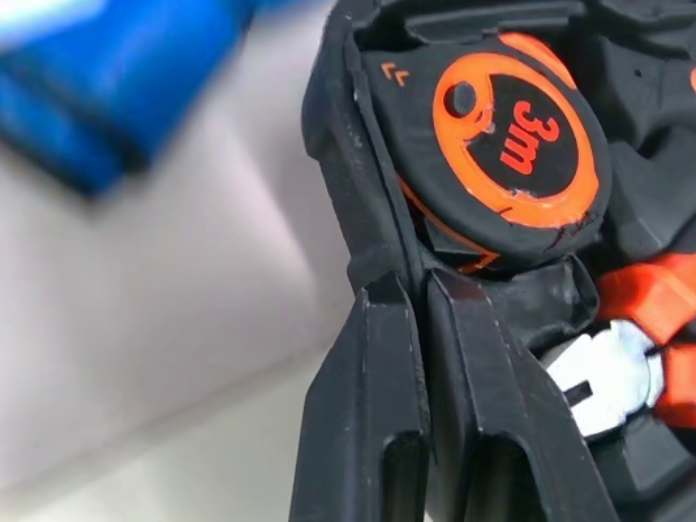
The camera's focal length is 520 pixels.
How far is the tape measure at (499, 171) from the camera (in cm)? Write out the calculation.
Physical size ≈ 5.2 cm
Opposite edges: (473, 43), (520, 267)
Size in the image = √((520 - 473)² + (267 - 43)²) = 229 px
Distance from the camera = focal length × physical size / size in the image = 520 × 5.2 / 229 = 11.8 cm
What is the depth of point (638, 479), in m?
0.113
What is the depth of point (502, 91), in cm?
11.4
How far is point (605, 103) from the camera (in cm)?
13.8
